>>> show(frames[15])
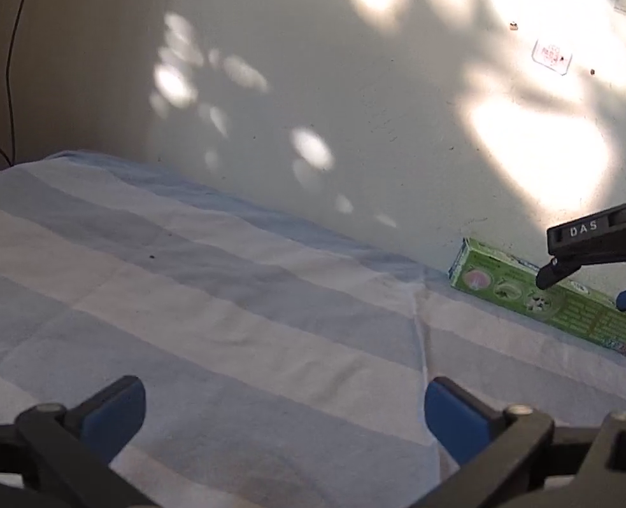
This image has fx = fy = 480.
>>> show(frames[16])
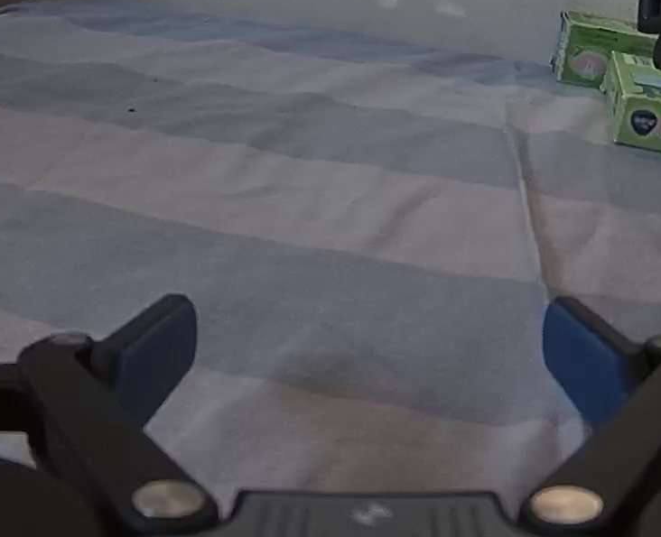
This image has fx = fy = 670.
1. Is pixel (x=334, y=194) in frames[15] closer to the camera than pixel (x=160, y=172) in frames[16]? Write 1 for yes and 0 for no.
0
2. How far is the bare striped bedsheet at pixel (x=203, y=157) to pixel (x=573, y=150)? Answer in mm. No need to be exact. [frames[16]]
168 mm
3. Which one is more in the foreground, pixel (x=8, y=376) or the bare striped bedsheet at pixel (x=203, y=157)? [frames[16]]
pixel (x=8, y=376)
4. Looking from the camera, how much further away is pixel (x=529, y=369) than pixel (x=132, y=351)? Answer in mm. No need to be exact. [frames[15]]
84 mm
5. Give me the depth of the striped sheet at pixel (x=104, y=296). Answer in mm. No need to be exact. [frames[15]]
241 mm
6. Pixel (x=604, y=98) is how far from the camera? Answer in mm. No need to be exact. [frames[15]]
335 mm
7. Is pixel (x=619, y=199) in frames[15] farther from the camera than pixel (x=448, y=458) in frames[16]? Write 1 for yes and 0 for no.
1
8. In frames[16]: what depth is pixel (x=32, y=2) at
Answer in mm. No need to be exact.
431 mm
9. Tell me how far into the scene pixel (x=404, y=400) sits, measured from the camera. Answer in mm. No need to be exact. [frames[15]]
233 mm
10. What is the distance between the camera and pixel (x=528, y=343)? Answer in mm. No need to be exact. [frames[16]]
194 mm
